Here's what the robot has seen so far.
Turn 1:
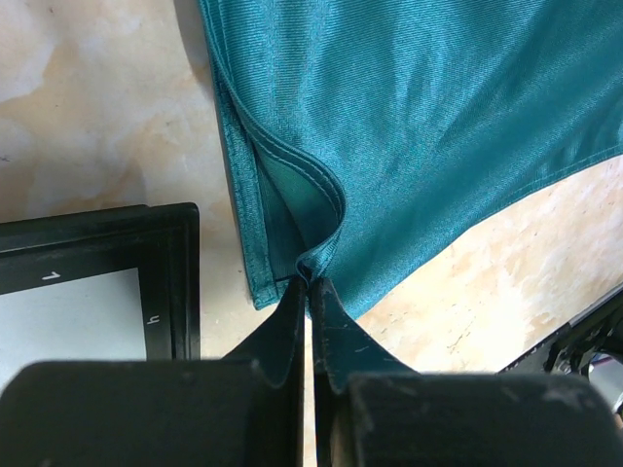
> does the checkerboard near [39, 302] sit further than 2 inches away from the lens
yes
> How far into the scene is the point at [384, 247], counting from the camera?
approx. 7.1 inches
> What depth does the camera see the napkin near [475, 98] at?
approx. 6.8 inches
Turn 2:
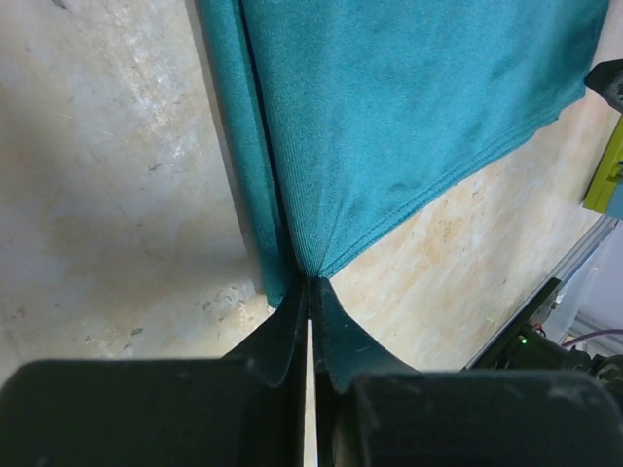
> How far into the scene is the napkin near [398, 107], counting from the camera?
approx. 6.0 inches
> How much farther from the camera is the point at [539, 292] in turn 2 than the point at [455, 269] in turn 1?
9.4 inches
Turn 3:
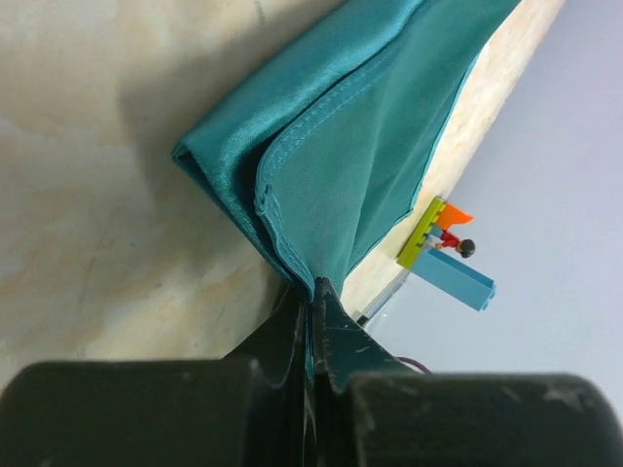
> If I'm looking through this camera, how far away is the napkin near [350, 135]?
approx. 6.0 inches
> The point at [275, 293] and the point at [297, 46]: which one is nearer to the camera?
the point at [297, 46]
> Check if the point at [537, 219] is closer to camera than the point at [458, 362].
yes
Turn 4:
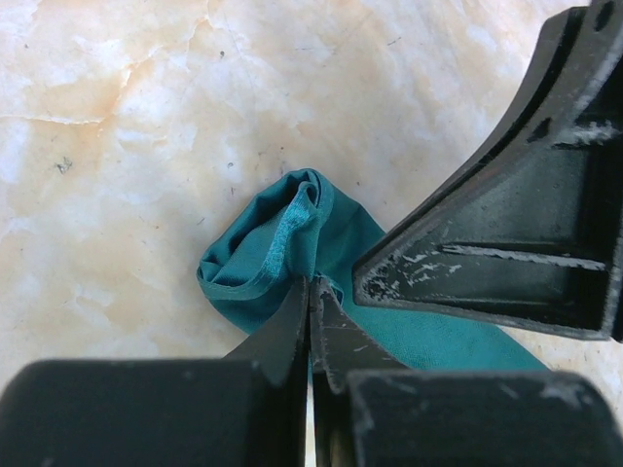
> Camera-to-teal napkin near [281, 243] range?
approx. 5.6 inches
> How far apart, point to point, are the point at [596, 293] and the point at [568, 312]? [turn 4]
approx. 0.5 inches
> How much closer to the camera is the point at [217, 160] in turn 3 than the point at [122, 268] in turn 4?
2.6 inches
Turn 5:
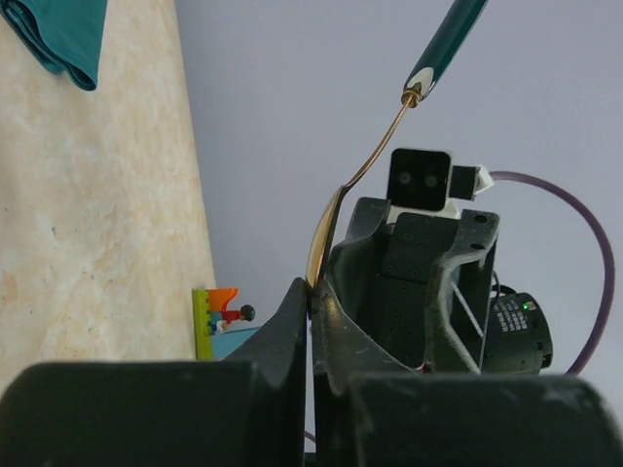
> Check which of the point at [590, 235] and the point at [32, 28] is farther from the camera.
the point at [590, 235]
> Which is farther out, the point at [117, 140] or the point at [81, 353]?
the point at [117, 140]
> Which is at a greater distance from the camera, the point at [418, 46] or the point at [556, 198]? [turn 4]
the point at [418, 46]
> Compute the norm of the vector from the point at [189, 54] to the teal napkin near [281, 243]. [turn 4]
approx. 4.3 inches
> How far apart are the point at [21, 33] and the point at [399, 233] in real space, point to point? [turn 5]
approx. 11.0 inches
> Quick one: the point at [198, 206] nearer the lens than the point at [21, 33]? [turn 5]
no
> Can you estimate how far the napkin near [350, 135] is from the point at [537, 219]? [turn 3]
approx. 22.7 inches
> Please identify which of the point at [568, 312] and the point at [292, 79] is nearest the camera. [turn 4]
the point at [568, 312]
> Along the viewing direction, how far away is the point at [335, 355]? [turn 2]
approx. 3.2 inches
